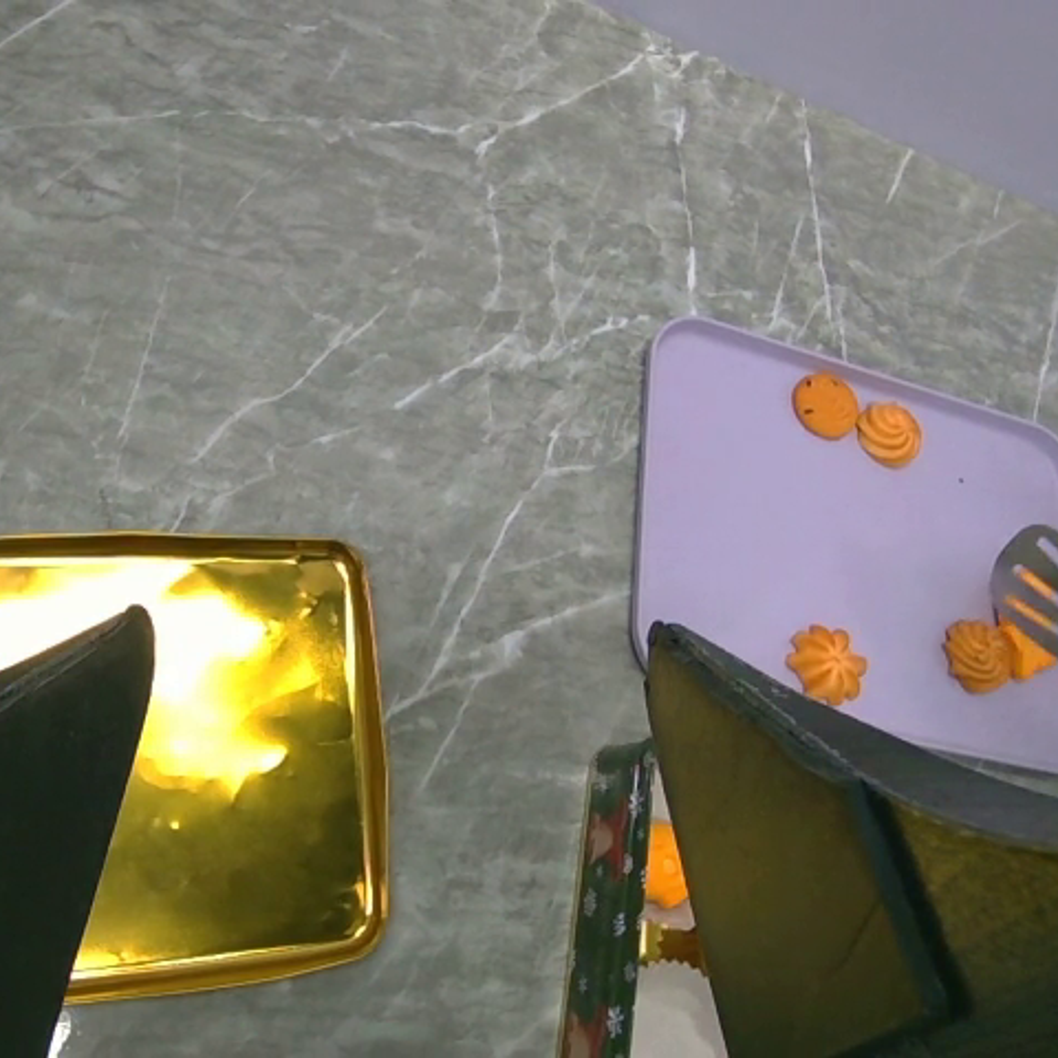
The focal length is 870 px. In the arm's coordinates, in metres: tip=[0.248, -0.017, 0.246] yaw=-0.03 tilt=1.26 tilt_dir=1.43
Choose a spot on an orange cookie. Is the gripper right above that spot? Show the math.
Orange cookie: at (823, 402)
Going straight down, the gripper lands at: (250, 763)
Error right in the image ≈ 0.314 m
Error up in the image ≈ 0.217 m
Image right, in the arm's axes = (cos(yaw), sin(yaw)) = (cos(-0.03), sin(-0.03)) = (1.000, -0.030)
Image up, in the arm's axes = (-sin(yaw), cos(yaw)) = (0.030, 1.000)
Move = error right × image right + error up × image up = 0.314 × (1.000, -0.030) + 0.217 × (0.030, 1.000) = (0.321, 0.208) m
Goal = tip + move = (0.248, -0.017) + (0.321, 0.208) = (0.569, 0.191) m
Length of the move = √(0.321² + 0.208²) = 0.382 m
Lined up (within 0.02 m)? 0.382 ≥ 0.02, so no
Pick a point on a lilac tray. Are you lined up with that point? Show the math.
Lilac tray: at (774, 530)
Going straight down, the gripper lands at: (250, 763)
Error right in the image ≈ 0.272 m
Error up in the image ≈ 0.134 m
Image right, in the arm's axes = (cos(yaw), sin(yaw)) = (cos(-0.03), sin(-0.03)) = (1.000, -0.030)
Image up, in the arm's axes = (-sin(yaw), cos(yaw)) = (0.030, 1.000)
Move = error right × image right + error up × image up = 0.272 × (1.000, -0.030) + 0.134 × (0.030, 1.000) = (0.276, 0.126) m
Goal = tip + move = (0.248, -0.017) + (0.276, 0.126) = (0.524, 0.109) m
Length of the move = √(0.276² + 0.126²) = 0.303 m
Lined up (within 0.02 m)? 0.303 ≥ 0.02, so no
